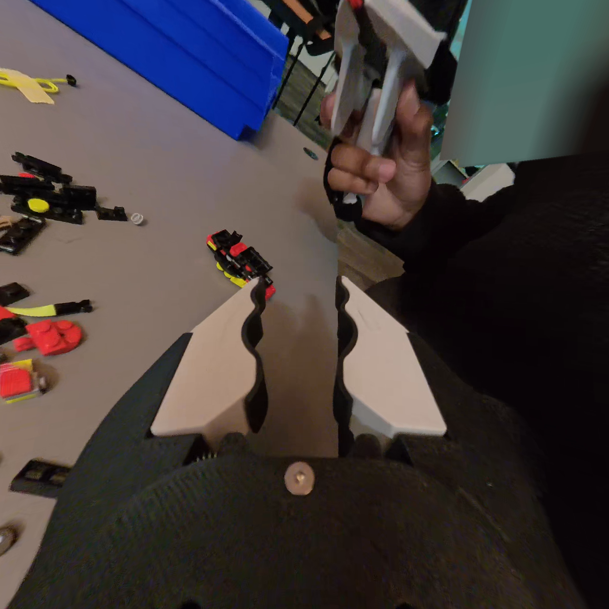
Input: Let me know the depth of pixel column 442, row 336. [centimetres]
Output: 21 cm
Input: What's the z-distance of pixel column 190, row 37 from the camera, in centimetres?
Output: 26 cm
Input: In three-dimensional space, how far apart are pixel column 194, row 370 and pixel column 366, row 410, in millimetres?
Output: 52 mm
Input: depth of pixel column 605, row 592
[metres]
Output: 0.10 m
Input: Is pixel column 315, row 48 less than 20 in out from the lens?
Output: no
